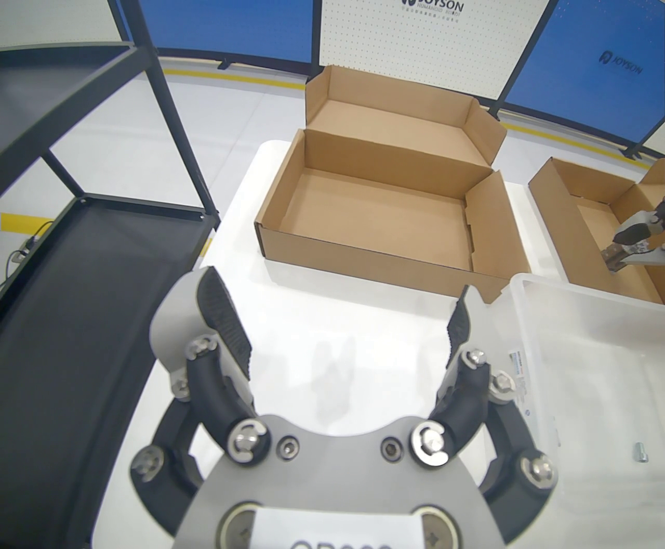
In this photo, of point [333, 244] and point [245, 96], the more distant one is point [245, 96].
Looking at the bin seen at [587, 332] and point [404, 199], the camera sits closer to the bin seen at [587, 332].
In this image, the depth of point [177, 40] is roughly 1.59m.
The camera depth at point [122, 182] is 1.15m.
